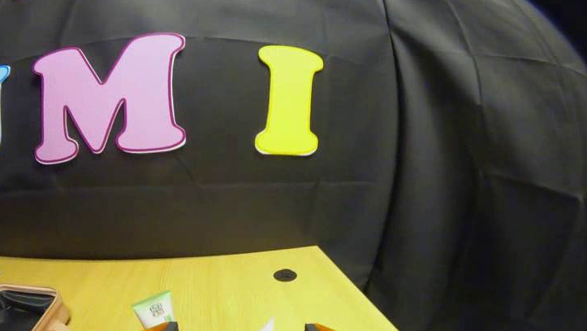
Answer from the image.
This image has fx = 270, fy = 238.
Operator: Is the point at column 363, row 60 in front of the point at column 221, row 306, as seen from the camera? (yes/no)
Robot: no
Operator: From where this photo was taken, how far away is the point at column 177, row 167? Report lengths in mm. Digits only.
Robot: 535
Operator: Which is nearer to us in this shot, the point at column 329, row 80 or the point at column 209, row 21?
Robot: point at column 209, row 21
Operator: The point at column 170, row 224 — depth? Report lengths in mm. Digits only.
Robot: 558
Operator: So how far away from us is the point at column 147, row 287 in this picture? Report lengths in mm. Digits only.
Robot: 448
